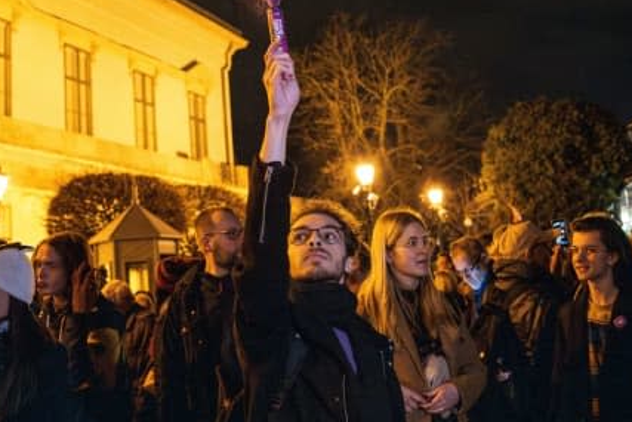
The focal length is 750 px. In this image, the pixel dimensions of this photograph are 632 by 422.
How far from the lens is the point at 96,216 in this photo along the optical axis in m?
20.4

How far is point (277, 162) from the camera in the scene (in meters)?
2.61

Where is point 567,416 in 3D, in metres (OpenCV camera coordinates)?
(1.38, 1.12, 4.07)

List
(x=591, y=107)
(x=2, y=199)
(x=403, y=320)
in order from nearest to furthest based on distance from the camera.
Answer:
1. (x=403, y=320)
2. (x=2, y=199)
3. (x=591, y=107)

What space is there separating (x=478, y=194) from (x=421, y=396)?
29.1m

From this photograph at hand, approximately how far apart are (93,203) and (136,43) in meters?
7.43

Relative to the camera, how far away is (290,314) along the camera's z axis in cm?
263

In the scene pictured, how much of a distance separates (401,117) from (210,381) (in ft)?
76.4

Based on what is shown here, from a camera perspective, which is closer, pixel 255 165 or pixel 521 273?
pixel 255 165

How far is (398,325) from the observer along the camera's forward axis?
3.88m

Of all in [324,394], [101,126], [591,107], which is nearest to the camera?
[324,394]

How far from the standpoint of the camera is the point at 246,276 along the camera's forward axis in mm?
2557

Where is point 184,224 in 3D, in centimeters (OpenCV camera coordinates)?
(-386, 35, 2313)

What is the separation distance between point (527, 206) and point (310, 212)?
28.1 m

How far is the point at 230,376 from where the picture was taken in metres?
3.08

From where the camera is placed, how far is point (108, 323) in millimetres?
5146

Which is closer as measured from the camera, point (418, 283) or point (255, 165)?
point (255, 165)

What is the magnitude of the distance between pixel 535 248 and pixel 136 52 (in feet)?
71.5

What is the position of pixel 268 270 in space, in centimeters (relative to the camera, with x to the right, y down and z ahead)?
(-15, 19, 253)

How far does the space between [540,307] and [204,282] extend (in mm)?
2190

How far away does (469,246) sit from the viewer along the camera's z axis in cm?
660

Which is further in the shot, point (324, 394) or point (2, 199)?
point (2, 199)

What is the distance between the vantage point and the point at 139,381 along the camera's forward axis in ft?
17.1
